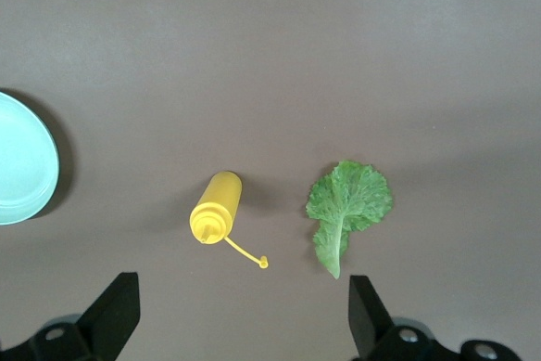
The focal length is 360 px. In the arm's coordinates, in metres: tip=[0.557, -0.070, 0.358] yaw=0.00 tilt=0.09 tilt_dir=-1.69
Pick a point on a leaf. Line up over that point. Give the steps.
Leaf: pixel (345, 212)
Spot straight below the gripper: (263, 144)
Error right in the image ≈ 0.116 m
Error up in the image ≈ -0.096 m
Image right, in the arm's axes = (cos(yaw), sin(yaw)) = (cos(0.00), sin(0.00)) = (1.000, 0.000)
Image up, in the arm's axes = (-sin(yaw), cos(yaw)) = (0.000, 1.000)
Move = error right × image right + error up × image up = 0.116 × (1.000, 0.000) + (-0.096) × (0.000, 1.000) = (0.116, -0.096) m
Target = tip + move = (0.557, -0.070) + (0.116, -0.096) = (0.673, -0.166) m
Distance to move = √(0.116² + (-0.096)²) = 0.151 m
Lined up before the move (within 0.02 m)? 0.151 ≥ 0.02, so no
